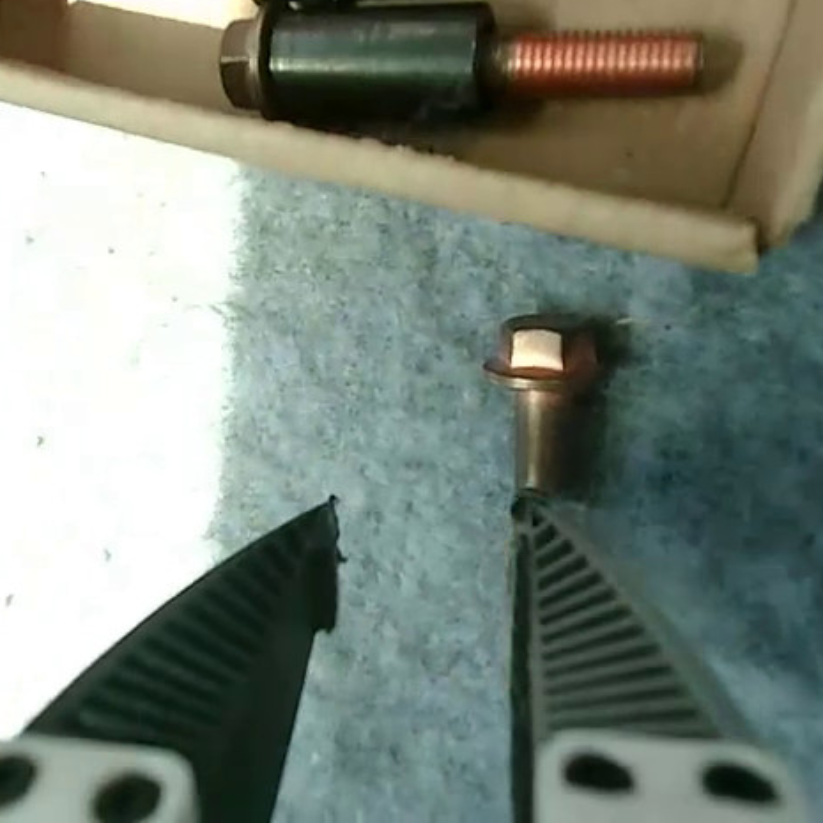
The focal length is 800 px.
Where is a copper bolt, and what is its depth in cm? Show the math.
Pixel: (553, 62)
Edge pixels: (487, 67), (701, 59)
Size in the image = √((701 − 487)² + (67 − 59)²) = 214 px
Physical size ≈ 3.0 cm
Depth = focal length × physical size ÷ size in the image = 800 × 3.0 ÷ 214 = 11.2 cm
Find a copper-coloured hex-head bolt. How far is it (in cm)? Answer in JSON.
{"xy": [546, 361], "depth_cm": 12.7}
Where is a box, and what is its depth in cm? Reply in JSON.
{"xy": [703, 181], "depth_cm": 12.6}
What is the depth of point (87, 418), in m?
0.178
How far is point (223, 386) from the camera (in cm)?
16.4
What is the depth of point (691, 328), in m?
0.131
